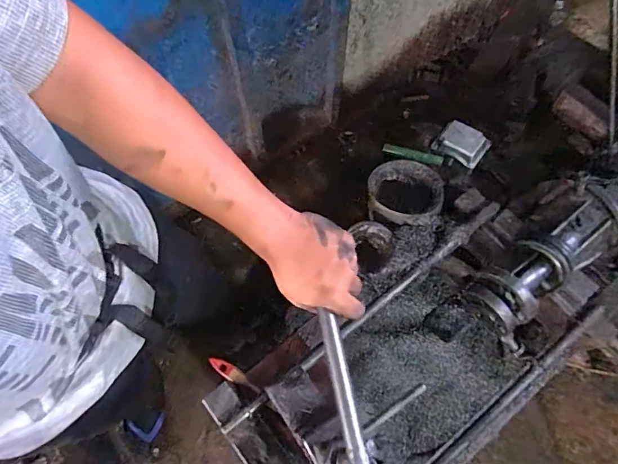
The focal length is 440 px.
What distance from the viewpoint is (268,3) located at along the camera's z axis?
3.186 ft

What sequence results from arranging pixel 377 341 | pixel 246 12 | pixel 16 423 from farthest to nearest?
1. pixel 377 341
2. pixel 246 12
3. pixel 16 423

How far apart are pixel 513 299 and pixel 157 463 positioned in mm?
1027

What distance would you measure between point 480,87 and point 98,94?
1.495 metres

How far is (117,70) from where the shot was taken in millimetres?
312

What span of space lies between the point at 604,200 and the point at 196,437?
3.725 ft

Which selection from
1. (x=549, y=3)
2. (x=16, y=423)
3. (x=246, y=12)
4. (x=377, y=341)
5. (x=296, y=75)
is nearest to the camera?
(x=16, y=423)

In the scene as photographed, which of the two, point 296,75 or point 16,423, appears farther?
point 296,75

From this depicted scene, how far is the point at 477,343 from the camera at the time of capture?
107.7 cm

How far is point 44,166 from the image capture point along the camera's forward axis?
321 mm

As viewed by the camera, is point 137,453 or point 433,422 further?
point 137,453

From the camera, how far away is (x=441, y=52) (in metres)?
1.562

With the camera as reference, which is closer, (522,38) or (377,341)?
(377,341)

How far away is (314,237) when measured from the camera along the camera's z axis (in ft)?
1.374

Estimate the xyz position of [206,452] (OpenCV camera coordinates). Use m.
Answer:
(-0.281, 0.606, 1.211)

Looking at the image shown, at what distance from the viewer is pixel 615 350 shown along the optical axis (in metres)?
1.112

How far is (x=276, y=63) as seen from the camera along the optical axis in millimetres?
1130

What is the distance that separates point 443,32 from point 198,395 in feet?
4.579

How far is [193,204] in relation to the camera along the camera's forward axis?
0.386 meters

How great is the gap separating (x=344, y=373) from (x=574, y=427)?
43.30 inches

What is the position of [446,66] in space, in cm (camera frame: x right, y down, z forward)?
(49.6, -59.5, 158.6)

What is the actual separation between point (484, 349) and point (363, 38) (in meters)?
0.916

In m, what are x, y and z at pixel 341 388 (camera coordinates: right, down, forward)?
(0.031, 0.148, 0.415)
